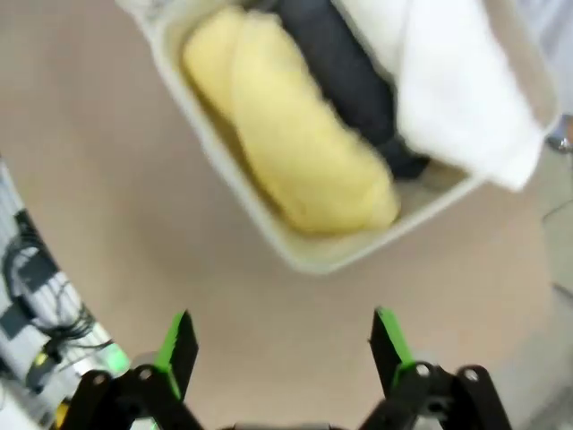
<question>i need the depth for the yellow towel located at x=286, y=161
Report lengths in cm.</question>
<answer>I'd estimate 24 cm.</answer>
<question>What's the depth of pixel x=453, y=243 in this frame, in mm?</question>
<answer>About 366 mm.</answer>
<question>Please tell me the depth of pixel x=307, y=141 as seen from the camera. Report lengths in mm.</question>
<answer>Looks like 237 mm.</answer>
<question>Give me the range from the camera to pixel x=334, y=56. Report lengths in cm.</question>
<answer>Its depth is about 23 cm.</answer>
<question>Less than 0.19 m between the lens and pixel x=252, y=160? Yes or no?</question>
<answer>No.</answer>
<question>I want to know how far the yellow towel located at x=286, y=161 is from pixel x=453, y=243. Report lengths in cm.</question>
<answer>approx 25 cm</answer>
